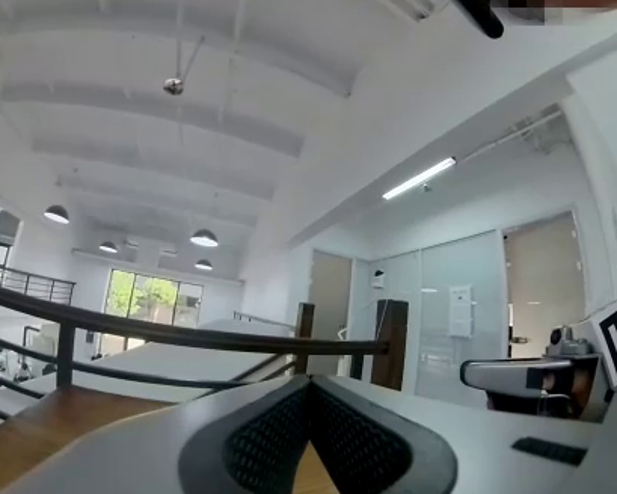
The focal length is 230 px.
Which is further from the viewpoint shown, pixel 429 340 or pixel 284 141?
pixel 284 141

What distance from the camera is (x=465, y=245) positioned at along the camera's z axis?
2882 millimetres

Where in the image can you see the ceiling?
(172, 26)

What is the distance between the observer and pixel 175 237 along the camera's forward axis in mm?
6528

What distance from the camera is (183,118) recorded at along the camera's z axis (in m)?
3.081

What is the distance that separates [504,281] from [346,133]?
258.8 cm

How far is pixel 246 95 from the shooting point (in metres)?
2.850

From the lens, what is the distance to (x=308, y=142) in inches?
137.91

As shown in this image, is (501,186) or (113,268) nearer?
(501,186)

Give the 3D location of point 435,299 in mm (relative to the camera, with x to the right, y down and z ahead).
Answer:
(1939, 788, 3170)

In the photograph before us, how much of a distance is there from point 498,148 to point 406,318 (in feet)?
9.285

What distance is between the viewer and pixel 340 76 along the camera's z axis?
95.95 inches

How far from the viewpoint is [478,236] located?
270.8 cm

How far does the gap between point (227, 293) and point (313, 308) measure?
5.050m

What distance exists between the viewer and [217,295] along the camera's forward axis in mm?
6778

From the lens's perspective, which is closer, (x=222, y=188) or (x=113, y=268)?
(x=222, y=188)

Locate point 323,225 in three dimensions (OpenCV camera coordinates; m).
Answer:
(0.181, -0.255, 2.726)

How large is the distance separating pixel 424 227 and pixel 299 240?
2.081 m
